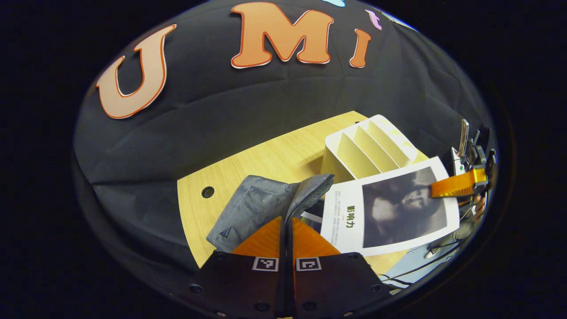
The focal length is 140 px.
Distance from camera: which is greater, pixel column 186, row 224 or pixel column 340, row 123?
Pixel column 340, row 123
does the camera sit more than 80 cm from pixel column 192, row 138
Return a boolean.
False
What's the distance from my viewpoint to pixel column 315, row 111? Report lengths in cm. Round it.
67 cm
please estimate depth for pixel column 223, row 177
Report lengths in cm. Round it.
53 cm
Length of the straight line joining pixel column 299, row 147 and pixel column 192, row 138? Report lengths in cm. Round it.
45 cm
